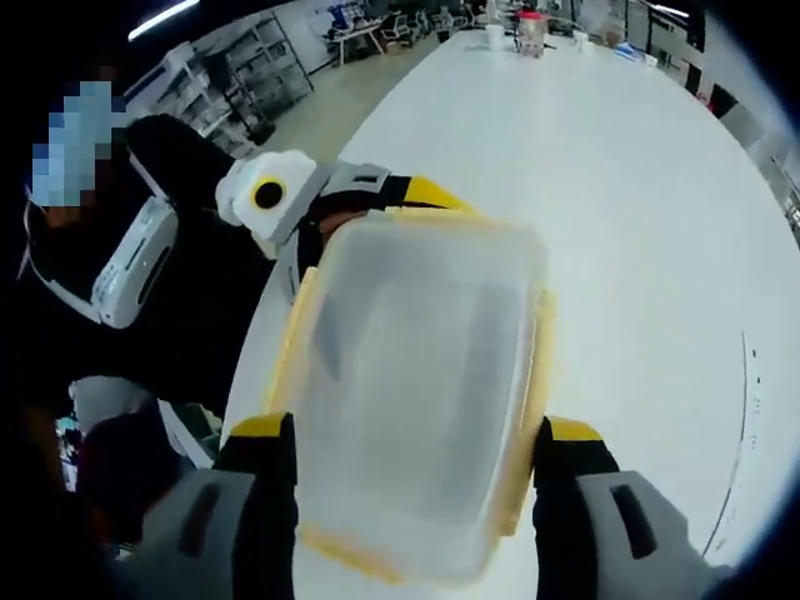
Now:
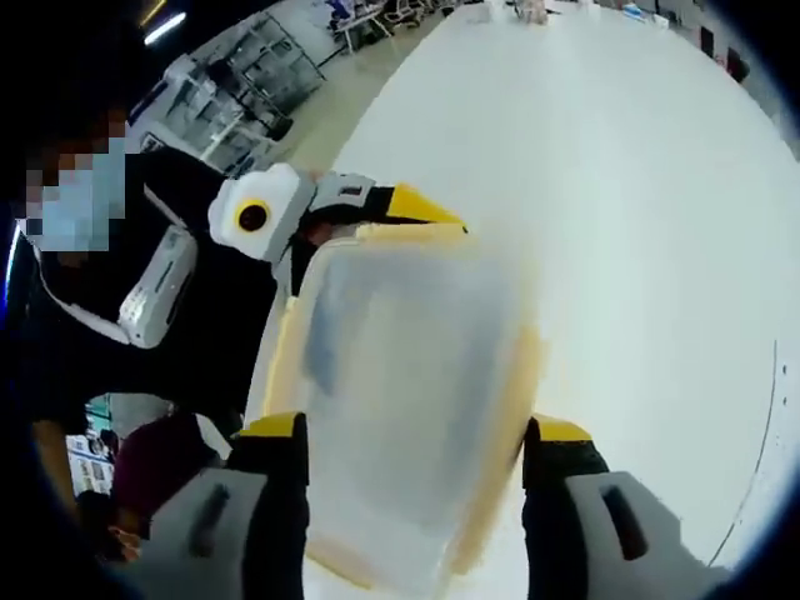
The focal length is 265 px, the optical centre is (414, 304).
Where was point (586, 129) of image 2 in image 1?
[575, 180]
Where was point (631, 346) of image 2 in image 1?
[601, 355]
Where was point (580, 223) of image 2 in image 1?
[561, 252]
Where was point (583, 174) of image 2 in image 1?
[567, 215]
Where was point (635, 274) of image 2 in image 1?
[605, 297]
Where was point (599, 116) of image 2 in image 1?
[587, 171]
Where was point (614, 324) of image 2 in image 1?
[586, 335]
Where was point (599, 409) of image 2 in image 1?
[574, 407]
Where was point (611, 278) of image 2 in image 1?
[585, 298]
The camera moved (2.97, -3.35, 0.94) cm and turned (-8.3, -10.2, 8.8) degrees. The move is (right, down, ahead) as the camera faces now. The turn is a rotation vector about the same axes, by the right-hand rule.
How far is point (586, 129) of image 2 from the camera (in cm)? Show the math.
Same point in image 1: (575, 180)
Lens distortion: too large to triangulate
Depth ≈ 16.0 cm
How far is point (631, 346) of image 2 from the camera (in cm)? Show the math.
Same point in image 1: (601, 355)
Lens distortion: too large to triangulate
Depth ≈ 12.2 cm
